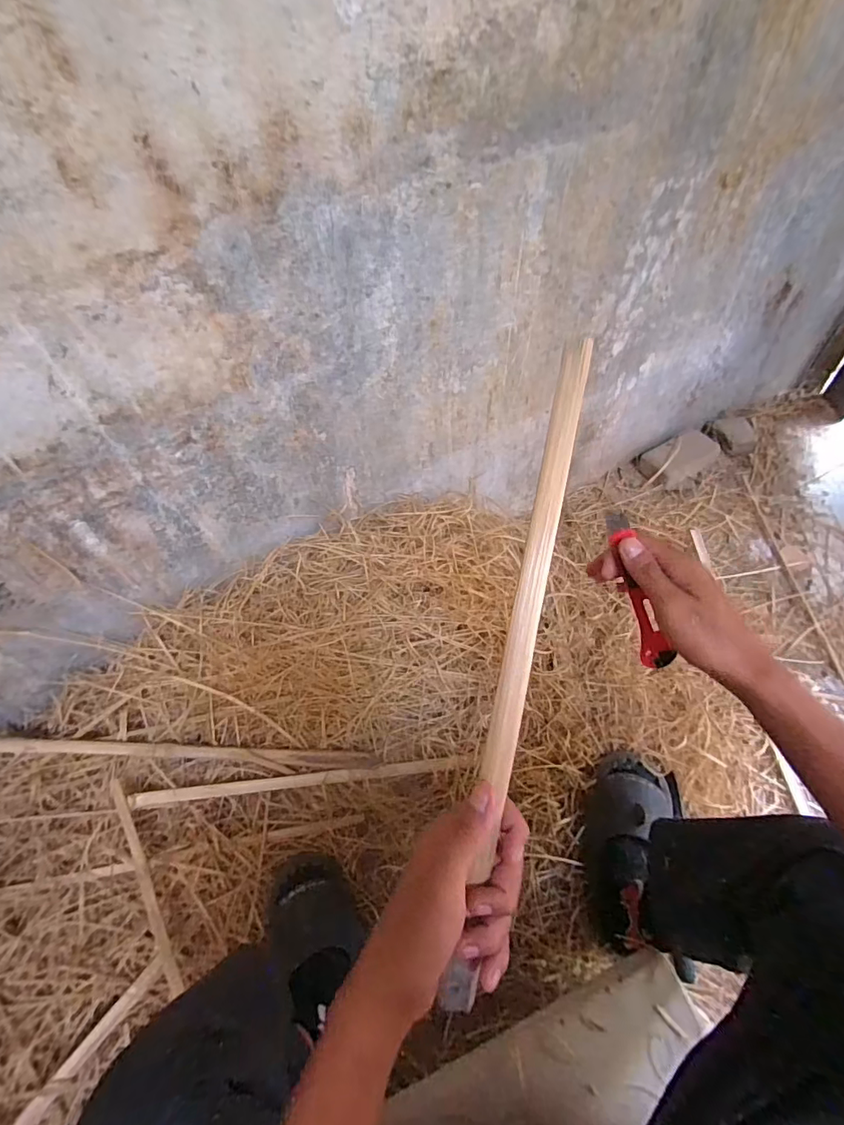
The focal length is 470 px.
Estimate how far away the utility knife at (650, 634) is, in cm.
41.7
